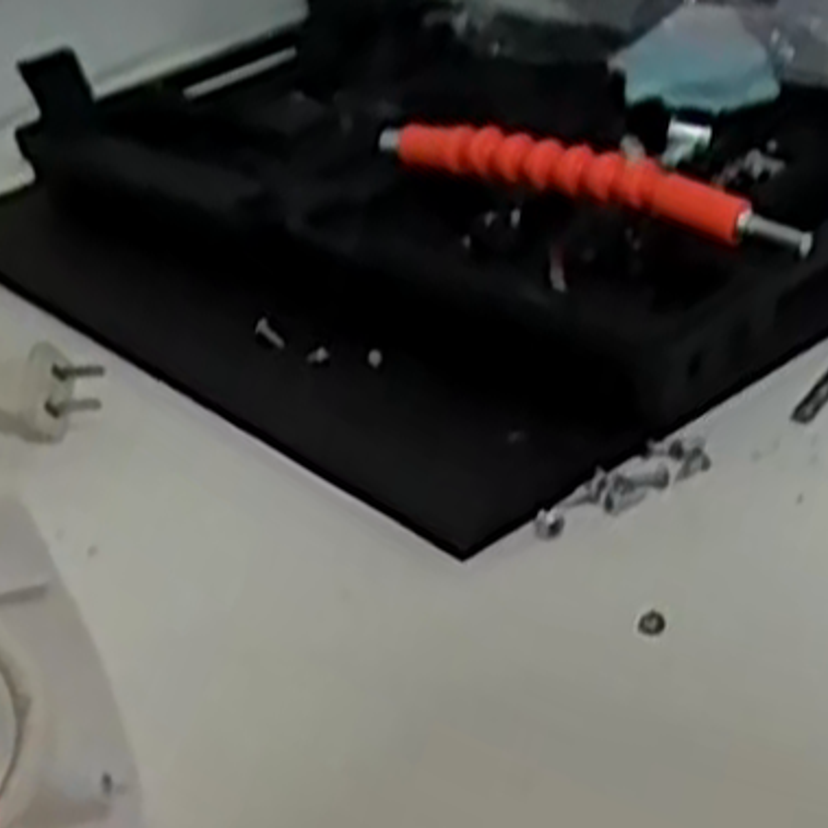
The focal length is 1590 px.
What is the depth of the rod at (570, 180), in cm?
53.2
